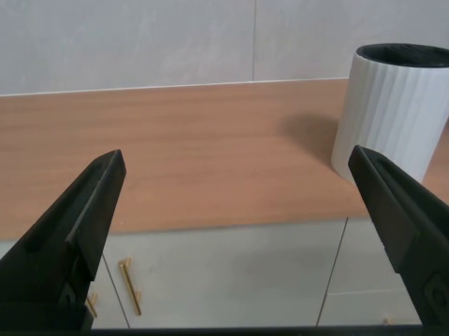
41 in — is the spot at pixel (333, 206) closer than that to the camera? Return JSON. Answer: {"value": true}
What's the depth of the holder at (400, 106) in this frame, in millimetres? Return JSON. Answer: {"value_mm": 399}
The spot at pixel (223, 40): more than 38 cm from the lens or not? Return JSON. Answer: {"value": true}
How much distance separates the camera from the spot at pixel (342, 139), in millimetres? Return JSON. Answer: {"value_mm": 493}
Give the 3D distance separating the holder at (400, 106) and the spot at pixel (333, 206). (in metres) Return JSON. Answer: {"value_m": 0.164}
